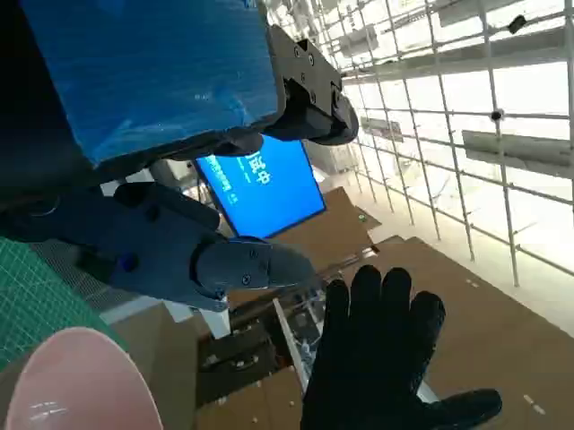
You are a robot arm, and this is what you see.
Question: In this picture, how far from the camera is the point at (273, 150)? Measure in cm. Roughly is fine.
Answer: 117 centimetres

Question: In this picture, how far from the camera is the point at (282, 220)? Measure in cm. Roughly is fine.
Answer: 127 centimetres

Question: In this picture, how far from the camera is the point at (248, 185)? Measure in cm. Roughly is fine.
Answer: 119 centimetres

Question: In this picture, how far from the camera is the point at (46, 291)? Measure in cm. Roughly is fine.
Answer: 42 centimetres

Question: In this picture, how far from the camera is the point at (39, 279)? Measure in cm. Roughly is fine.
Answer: 41 centimetres

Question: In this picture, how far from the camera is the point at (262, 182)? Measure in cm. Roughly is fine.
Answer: 120 centimetres

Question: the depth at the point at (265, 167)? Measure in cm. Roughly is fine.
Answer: 119 centimetres

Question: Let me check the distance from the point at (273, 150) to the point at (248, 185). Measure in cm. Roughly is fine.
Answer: 15 centimetres

